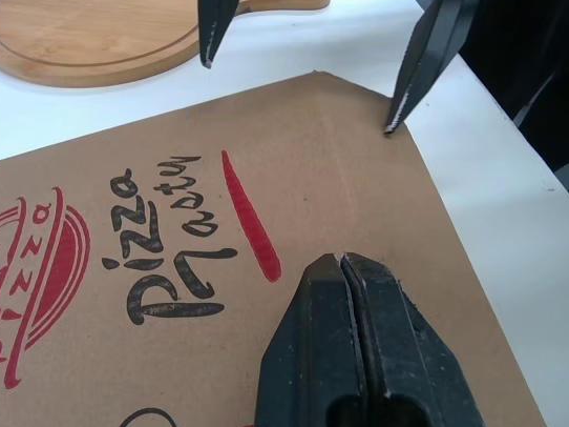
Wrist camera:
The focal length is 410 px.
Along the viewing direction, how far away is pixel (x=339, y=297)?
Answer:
2.8 inches
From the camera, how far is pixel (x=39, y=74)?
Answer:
11.2 inches
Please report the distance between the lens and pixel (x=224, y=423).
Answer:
3.6 inches
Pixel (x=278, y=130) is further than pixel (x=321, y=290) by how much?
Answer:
2.6 inches
